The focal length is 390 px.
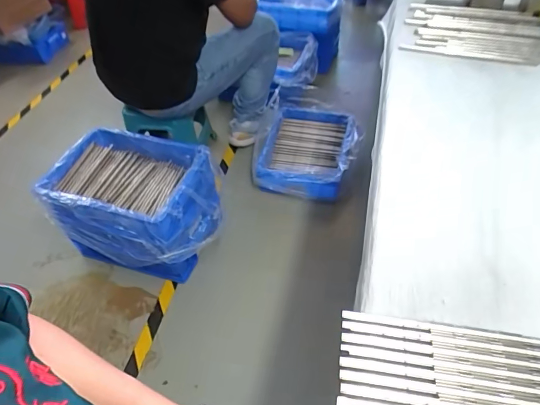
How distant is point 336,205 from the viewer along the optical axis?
4.530 ft

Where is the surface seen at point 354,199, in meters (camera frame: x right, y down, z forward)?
(0.294, -0.012, 1.358)

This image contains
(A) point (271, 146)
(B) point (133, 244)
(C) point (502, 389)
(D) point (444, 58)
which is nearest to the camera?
(C) point (502, 389)

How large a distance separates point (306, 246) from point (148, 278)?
551 mm

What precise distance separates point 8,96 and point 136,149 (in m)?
0.966

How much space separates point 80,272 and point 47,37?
118.7 centimetres

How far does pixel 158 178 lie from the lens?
3.866ft

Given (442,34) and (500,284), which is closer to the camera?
(500,284)

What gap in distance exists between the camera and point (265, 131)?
150.8 cm

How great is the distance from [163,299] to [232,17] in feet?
2.774

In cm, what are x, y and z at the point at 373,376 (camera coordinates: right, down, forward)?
(8.0, 13.5, 30.1)

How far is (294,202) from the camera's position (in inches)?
56.52

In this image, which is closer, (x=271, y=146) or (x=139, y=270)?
(x=139, y=270)

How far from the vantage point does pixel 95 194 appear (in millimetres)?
1109

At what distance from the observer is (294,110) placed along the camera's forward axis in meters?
1.550

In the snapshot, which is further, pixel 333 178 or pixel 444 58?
pixel 333 178

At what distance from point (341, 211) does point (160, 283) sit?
64.3 cm

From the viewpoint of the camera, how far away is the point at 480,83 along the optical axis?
1.789 ft

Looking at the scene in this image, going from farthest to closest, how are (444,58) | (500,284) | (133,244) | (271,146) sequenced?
1. (271,146)
2. (133,244)
3. (444,58)
4. (500,284)

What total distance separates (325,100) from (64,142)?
1.125m

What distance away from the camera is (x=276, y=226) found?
4.883ft

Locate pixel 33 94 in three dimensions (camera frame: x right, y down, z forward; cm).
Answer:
(-101.4, -46.6, 174.5)

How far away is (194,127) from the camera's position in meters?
1.484
